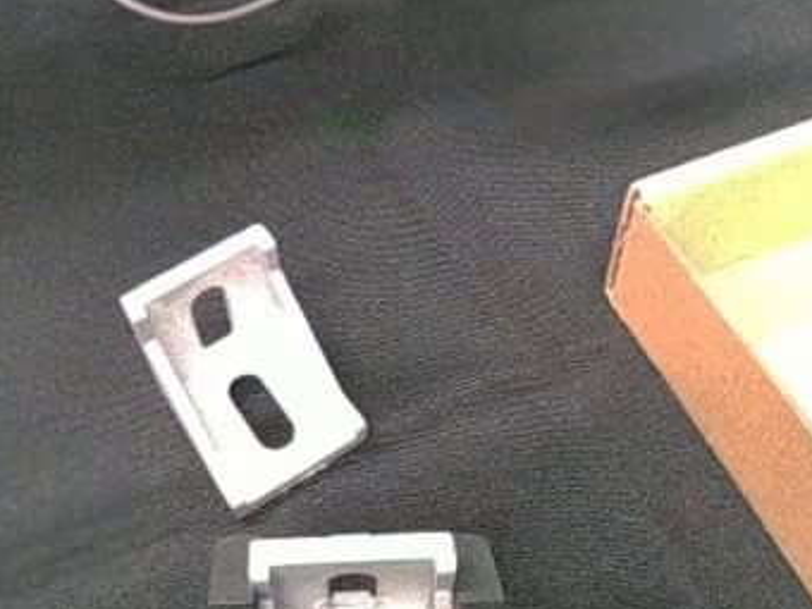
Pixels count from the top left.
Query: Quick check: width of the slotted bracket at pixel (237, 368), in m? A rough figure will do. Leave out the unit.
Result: 0.04
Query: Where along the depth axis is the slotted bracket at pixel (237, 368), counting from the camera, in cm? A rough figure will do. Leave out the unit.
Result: 23
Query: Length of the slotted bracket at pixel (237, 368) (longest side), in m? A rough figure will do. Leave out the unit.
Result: 0.06
